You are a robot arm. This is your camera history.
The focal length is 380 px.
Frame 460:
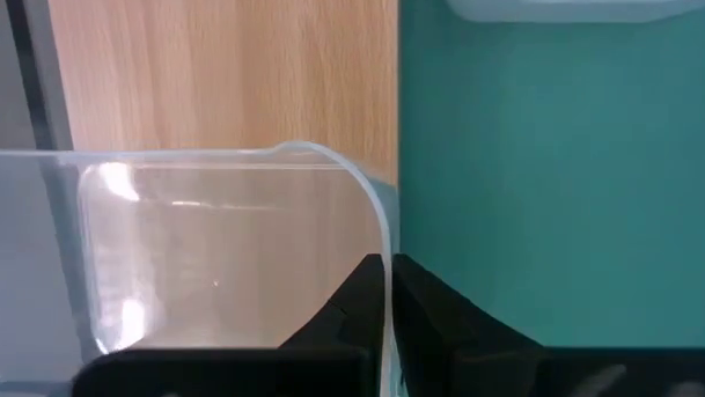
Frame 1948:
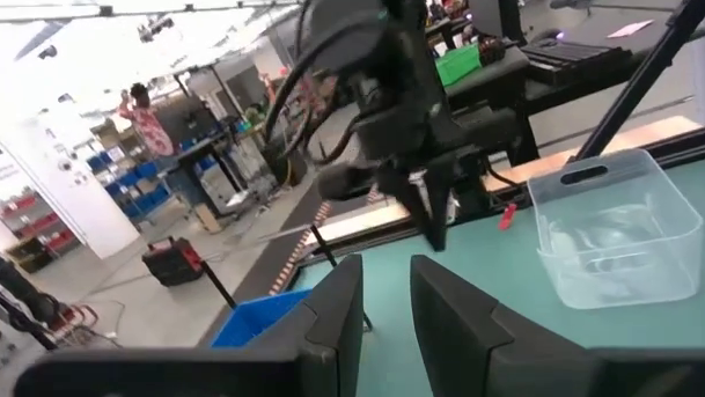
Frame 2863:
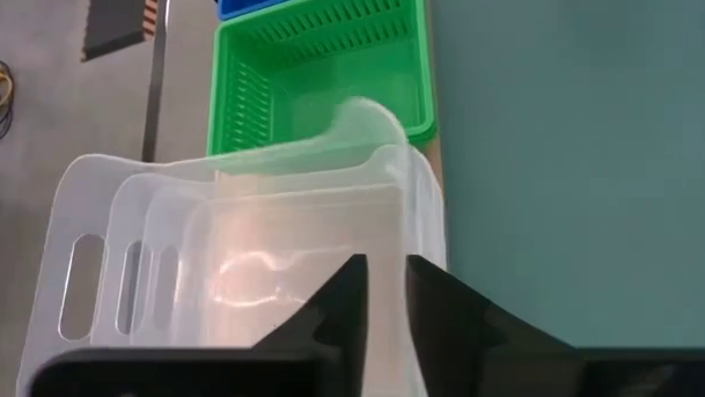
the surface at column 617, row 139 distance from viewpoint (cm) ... 28.1
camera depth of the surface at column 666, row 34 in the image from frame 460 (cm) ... 19.4
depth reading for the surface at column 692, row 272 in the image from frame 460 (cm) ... 21.5
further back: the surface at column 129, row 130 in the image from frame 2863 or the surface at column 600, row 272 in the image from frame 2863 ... surface at column 129, row 130 in the image from frame 2863
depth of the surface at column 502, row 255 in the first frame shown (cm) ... 23.7
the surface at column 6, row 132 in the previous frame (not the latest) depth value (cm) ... 393.1
